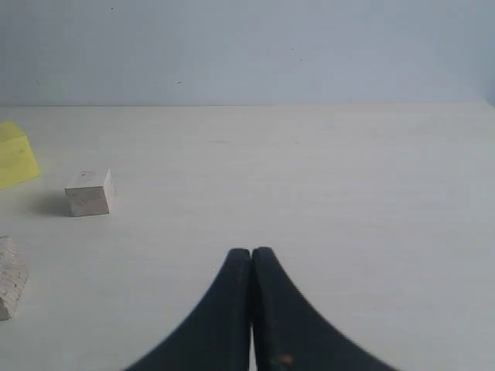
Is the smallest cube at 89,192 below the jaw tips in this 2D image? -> No.
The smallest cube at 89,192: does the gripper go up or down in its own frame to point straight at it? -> Down.
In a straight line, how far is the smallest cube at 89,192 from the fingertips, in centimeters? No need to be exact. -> Approx. 35 cm.
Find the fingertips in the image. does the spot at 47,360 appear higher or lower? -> Lower.
